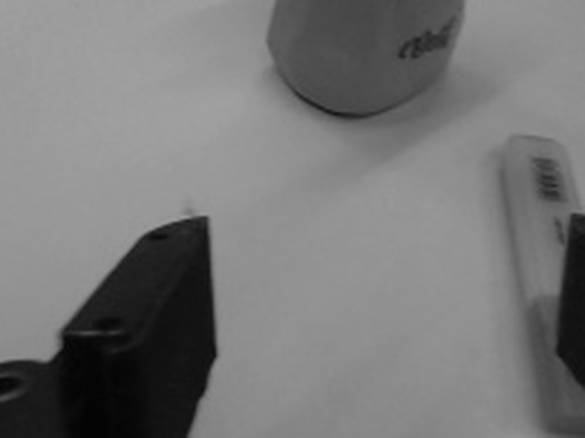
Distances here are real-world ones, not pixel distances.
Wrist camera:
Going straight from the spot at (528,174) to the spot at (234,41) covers 15.3 centimetres.
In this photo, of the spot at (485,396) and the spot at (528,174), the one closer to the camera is the spot at (485,396).
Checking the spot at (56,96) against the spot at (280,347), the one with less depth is the spot at (280,347).
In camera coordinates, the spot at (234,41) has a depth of 30.1 centimetres.
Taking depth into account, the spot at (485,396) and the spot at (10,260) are 15.7 centimetres apart.
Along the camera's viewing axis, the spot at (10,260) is 21.1 centimetres out.
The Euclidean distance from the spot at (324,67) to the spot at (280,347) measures 11.8 centimetres.
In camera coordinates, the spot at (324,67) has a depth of 25.1 centimetres.
